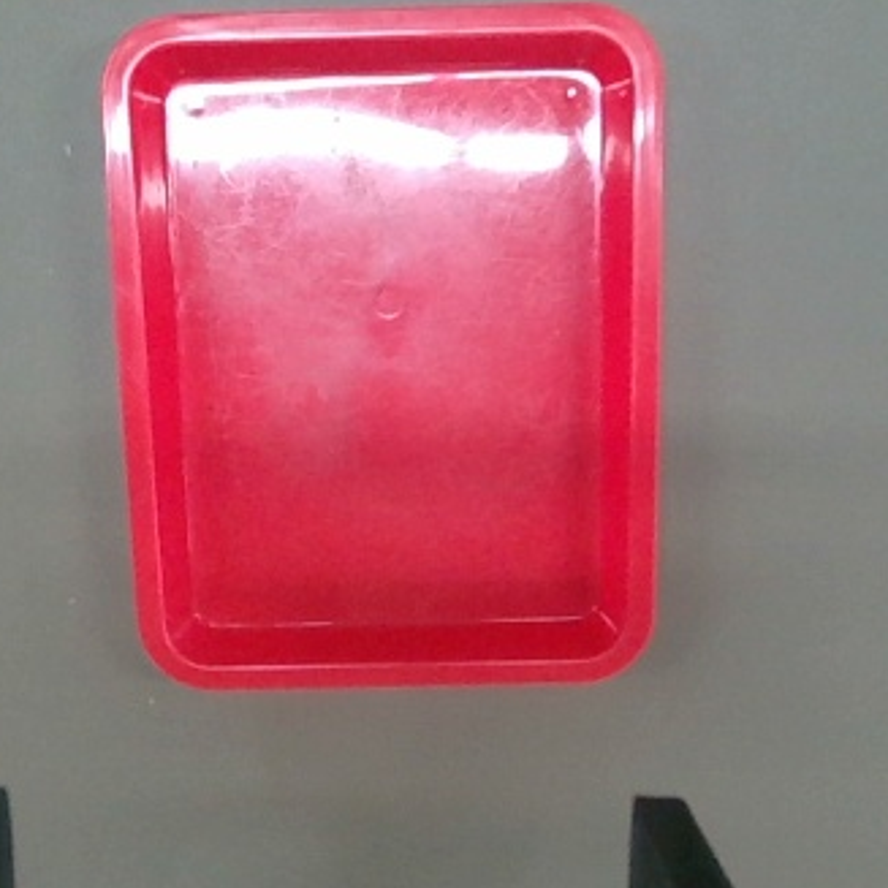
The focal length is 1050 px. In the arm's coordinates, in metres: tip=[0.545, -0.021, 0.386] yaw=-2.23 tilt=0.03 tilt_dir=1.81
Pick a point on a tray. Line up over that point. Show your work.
Tray: pixel (384, 215)
Spot straight below the gripper: (388, 444)
Offset right in the image ≈ -0.001 m
Offset up in the image ≈ 0.117 m
Image right, in the arm's axes = (cos(yaw), sin(yaw)) = (cos(-2.23), sin(-2.23)) = (-0.612, -0.790)
Image up, in the arm's axes = (-sin(yaw), cos(yaw)) = (0.790, -0.612)
Move = offset right × image right + offset up × image up = -0.001 × (-0.612, -0.790) + 0.117 × (0.790, -0.612) = (0.093, -0.071) m
Target = tip + move = (0.545, -0.021) + (0.093, -0.071) = (0.638, -0.092) m
Distance to move = √(0.093² + (-0.071)²) = 0.117 m
Already lined up (within 0.02 m)? 0.117 ≥ 0.02, so no
